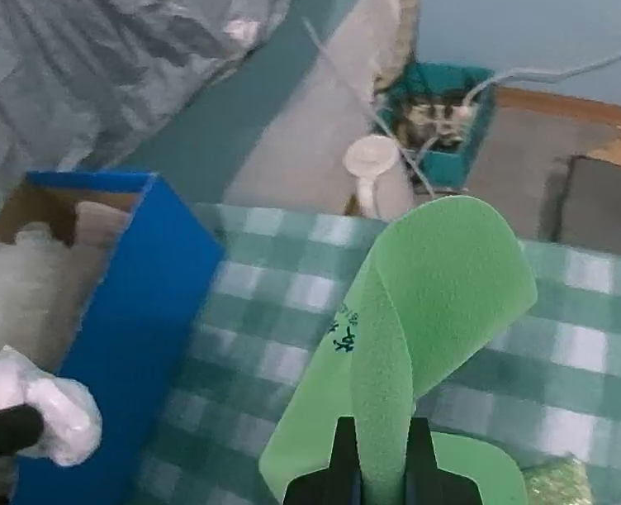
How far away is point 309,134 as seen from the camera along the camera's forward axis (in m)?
1.098

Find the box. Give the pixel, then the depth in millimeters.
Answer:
(137, 334), 364 millimeters

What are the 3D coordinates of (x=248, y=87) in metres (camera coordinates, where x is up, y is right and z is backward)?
(0.305, -0.119, -0.905)

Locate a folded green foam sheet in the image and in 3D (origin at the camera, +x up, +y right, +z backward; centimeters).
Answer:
[418,317], at (-1.6, 2.7, -12.4)

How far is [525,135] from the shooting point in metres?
1.288

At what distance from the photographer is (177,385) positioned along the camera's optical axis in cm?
39.5

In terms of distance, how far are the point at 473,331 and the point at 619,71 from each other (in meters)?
1.279

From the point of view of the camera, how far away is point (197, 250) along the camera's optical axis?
41.7cm

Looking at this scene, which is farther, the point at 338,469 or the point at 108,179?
the point at 108,179

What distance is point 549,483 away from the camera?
0.251 meters

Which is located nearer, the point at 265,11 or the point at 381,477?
the point at 381,477

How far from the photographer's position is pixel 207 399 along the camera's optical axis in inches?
14.86

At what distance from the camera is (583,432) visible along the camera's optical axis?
265 mm

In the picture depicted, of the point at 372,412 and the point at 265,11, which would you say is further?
the point at 265,11

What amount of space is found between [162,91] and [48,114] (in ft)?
0.514

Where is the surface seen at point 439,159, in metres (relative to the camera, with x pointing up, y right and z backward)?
(0.233, 0.311, -1.206)

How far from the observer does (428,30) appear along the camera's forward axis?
1270mm

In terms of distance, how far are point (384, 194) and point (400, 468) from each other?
102.2 centimetres

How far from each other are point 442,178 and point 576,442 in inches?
40.41
